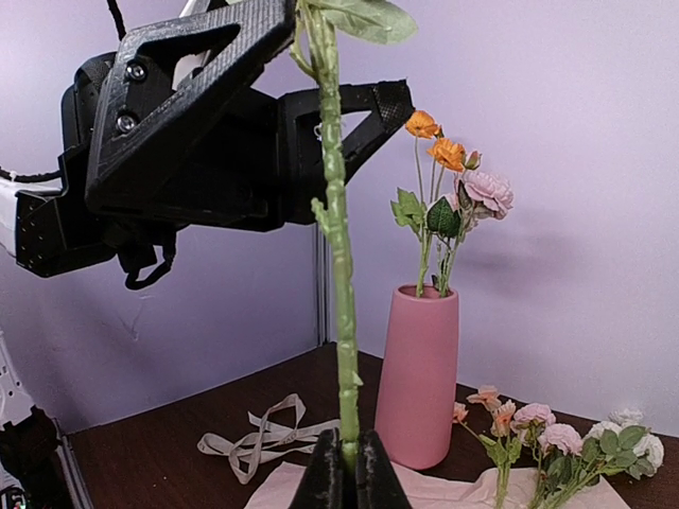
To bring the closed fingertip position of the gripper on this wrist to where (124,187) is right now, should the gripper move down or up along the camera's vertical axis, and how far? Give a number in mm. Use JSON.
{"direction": "up", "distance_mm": 75}

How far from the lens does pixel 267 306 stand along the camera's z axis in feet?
2.867

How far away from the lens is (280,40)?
0.077 metres

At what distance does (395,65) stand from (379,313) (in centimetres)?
60.5

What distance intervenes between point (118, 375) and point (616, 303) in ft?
3.139

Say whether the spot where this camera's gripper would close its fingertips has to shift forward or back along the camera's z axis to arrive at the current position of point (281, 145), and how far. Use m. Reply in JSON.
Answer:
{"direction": "forward", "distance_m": 0.075}

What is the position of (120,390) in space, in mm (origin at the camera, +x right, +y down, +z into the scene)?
(-457, 283, 599)

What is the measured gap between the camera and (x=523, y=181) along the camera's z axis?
0.614 metres

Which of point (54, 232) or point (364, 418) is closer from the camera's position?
point (54, 232)

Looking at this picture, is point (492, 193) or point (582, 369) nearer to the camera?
point (492, 193)

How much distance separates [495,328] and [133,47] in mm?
731

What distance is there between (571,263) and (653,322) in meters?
0.196

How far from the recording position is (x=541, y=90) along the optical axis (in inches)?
22.08

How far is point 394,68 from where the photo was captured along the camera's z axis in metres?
0.772

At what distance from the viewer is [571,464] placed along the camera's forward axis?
1.287 feet

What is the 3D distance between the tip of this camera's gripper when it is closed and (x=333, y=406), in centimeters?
61.0

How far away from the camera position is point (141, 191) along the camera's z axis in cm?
10.4

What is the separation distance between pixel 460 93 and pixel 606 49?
0.319m

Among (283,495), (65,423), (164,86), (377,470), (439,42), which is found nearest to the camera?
(377,470)

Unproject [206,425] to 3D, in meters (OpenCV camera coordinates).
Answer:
(-0.248, 0.312, 0.565)

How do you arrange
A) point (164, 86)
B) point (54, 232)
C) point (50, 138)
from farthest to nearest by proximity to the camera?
point (50, 138), point (54, 232), point (164, 86)

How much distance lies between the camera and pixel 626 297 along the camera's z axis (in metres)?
0.497

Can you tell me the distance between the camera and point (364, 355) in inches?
34.87

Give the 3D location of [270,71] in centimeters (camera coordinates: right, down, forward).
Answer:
(-18.0, -43.6, 78.4)

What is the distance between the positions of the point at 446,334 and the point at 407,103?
367 millimetres

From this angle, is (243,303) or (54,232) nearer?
(54,232)

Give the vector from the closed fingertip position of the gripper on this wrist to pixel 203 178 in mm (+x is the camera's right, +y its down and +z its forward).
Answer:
(-58, -84, 41)
